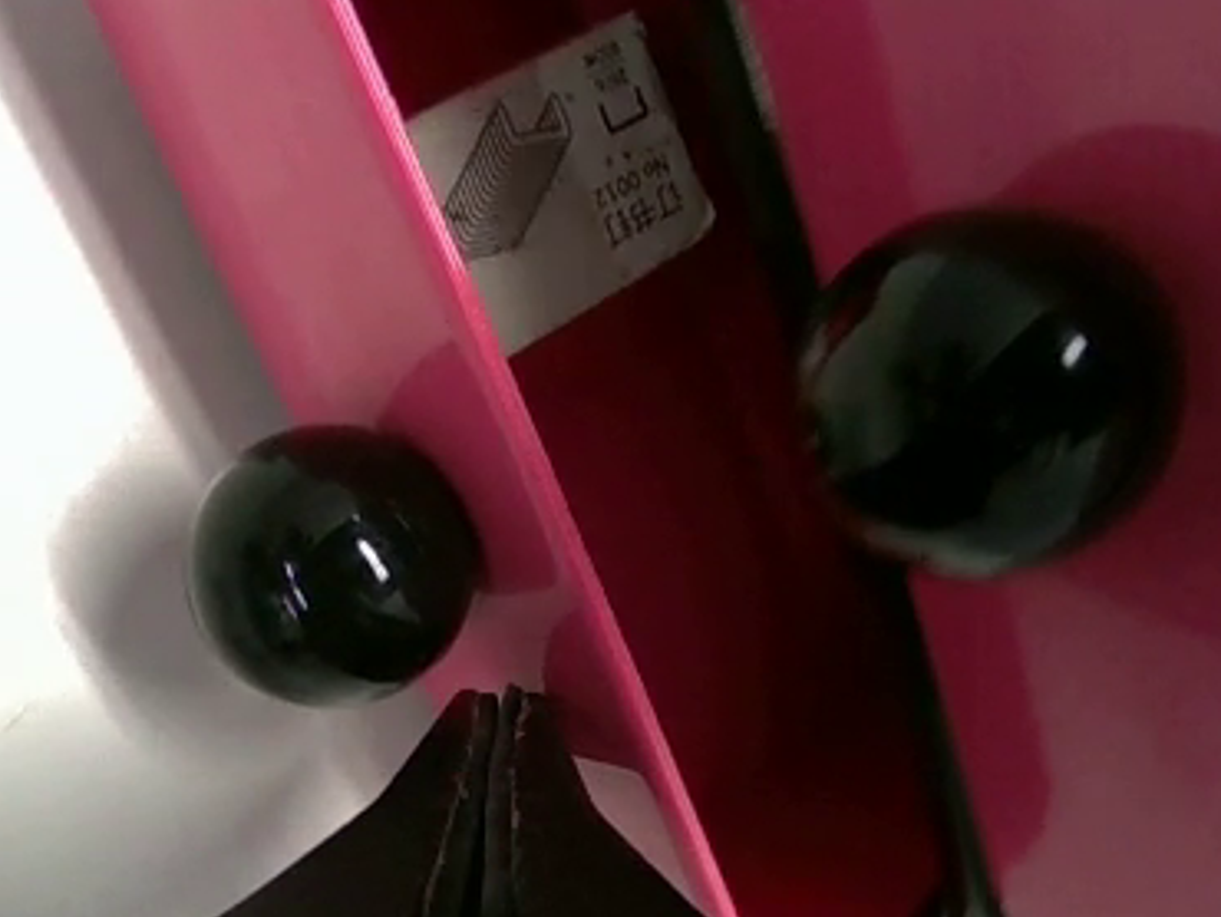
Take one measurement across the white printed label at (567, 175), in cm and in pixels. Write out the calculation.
Actual span ≈ 3.1 cm
Edge pixels: (515, 70), (623, 289)
Span in the image = √((623 − 515)² + (289 − 70)²) = 244 px
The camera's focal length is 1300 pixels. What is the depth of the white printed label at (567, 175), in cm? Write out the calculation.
Depth = focal length × actual span / span in the image = 1300 × 3.1 / 244 = 16.5 cm
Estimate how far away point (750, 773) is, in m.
0.191
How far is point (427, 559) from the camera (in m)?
0.127
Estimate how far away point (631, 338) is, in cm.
17.7
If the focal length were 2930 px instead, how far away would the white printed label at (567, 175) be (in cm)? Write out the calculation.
Depth = focal length × actual span / span in the image = 2930 × 3.1 / 244 = 37.2 cm
